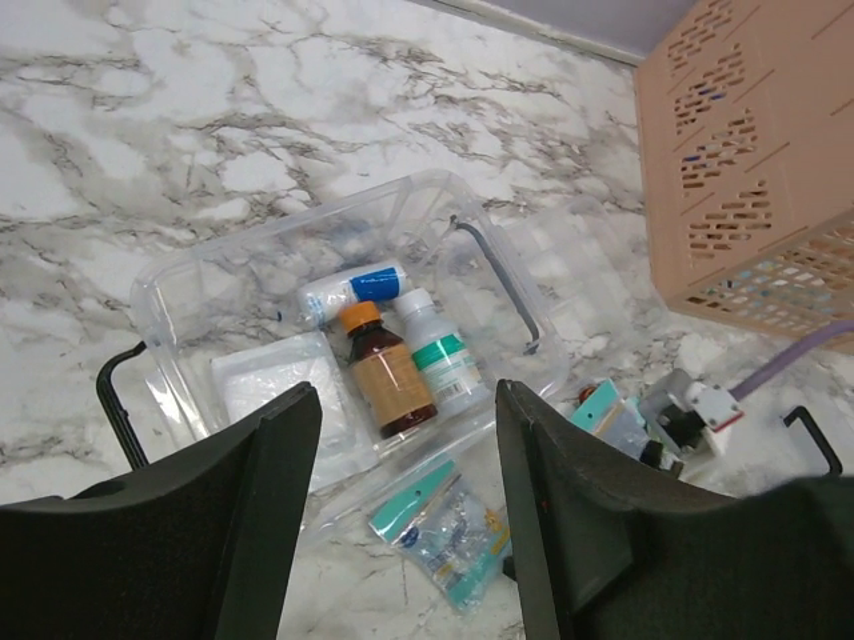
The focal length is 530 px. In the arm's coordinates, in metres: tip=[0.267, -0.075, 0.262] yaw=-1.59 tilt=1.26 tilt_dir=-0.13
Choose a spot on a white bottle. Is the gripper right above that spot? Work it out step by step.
White bottle: pixel (443, 359)
Going straight down, the gripper lands at: (304, 472)
Gap right in the image ≈ 0.088 m
Gap up in the image ≈ 0.080 m
Image right, in the arm's axes = (cos(yaw), sin(yaw)) = (cos(-1.59), sin(-1.59)) = (-0.019, -1.000)
Image up, in the arm's axes = (-sin(yaw), cos(yaw)) = (1.000, -0.019)
Move = gap right × image right + gap up × image up = 0.088 × (-0.019, -1.000) + 0.080 × (1.000, -0.019) = (0.078, -0.090) m
New position = tip + move = (0.267, -0.075) + (0.078, -0.090) = (0.345, -0.165) m
Length of the move = √(0.078² + (-0.090)²) = 0.119 m
Lined up (within 0.02 m)? 0.119 ≥ 0.02, so no
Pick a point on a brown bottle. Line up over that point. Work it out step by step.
Brown bottle: pixel (395, 392)
Going straight down, the gripper lands at: (304, 472)
Gap right in the image ≈ 0.053 m
Gap up in the image ≈ 0.052 m
Image right, in the arm's axes = (cos(yaw), sin(yaw)) = (cos(-1.59), sin(-1.59)) = (-0.019, -1.000)
Image up, in the arm's axes = (-sin(yaw), cos(yaw)) = (1.000, -0.019)
Move = gap right × image right + gap up × image up = 0.053 × (-0.019, -1.000) + 0.052 × (1.000, -0.019) = (0.051, -0.054) m
New position = tip + move = (0.267, -0.075) + (0.051, -0.054) = (0.318, -0.129) m
Length of the move = √(0.051² + (-0.054)²) = 0.074 m
Lined up to begin with (within 0.02 m)? 0.074 ≥ 0.02, so no
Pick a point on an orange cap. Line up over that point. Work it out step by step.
Orange cap: pixel (360, 314)
Going straight down, the gripper lands at: (304, 472)
Gap right in the image ≈ 0.027 m
Gap up in the image ≈ 0.111 m
Image right, in the arm's axes = (cos(yaw), sin(yaw)) = (cos(-1.59), sin(-1.59)) = (-0.019, -1.000)
Image up, in the arm's axes = (-sin(yaw), cos(yaw)) = (1.000, -0.019)
Move = gap right × image right + gap up × image up = 0.027 × (-0.019, -1.000) + 0.111 × (1.000, -0.019) = (0.110, -0.029) m
New position = tip + move = (0.267, -0.075) + (0.110, -0.029) = (0.377, -0.104) m
Length of the move = √(0.110² + (-0.029)²) = 0.114 m
Lined up to begin with (within 0.02 m)? 0.114 ≥ 0.02, so no
